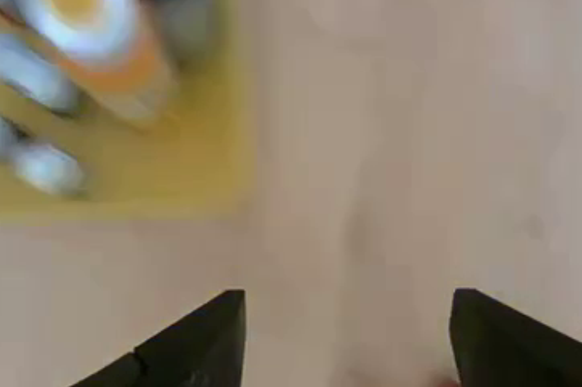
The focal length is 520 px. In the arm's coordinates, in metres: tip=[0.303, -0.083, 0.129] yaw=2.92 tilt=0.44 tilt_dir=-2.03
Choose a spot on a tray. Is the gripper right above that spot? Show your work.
Tray: pixel (171, 172)
Going straight down, the gripper lands at: (278, 289)
Offset right in the image ≈ -0.050 m
Offset up in the image ≈ 0.054 m
Image right, in the arm's axes = (cos(yaw), sin(yaw)) = (cos(2.92), sin(2.92)) = (-0.976, 0.220)
Image up, in the arm's axes = (-sin(yaw), cos(yaw)) = (-0.220, -0.976)
Move = offset right × image right + offset up × image up = -0.050 × (-0.976, 0.220) + 0.054 × (-0.220, -0.976) = (0.037, -0.064) m
New position = tip + move = (0.303, -0.083) + (0.037, -0.064) = (0.340, -0.147) m
Length of the move = √(0.037² + (-0.064)²) = 0.074 m
Lined up (within 0.02 m)? 0.074 ≥ 0.02, so no
